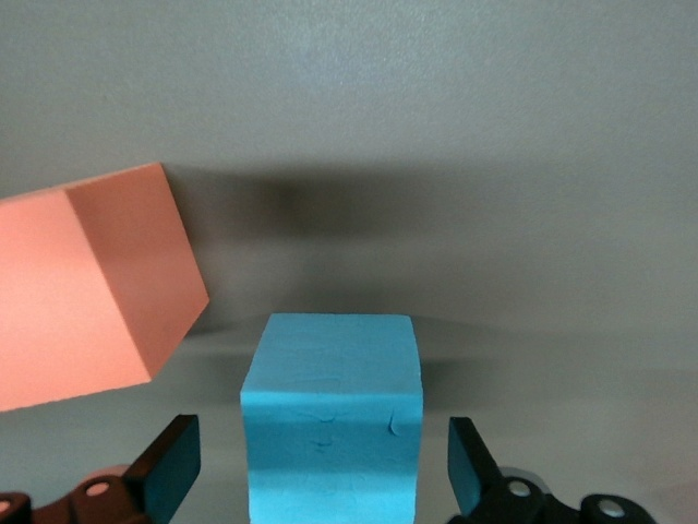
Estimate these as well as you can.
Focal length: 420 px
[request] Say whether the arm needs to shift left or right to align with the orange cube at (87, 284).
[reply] left
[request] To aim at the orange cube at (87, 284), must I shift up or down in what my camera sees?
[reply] up
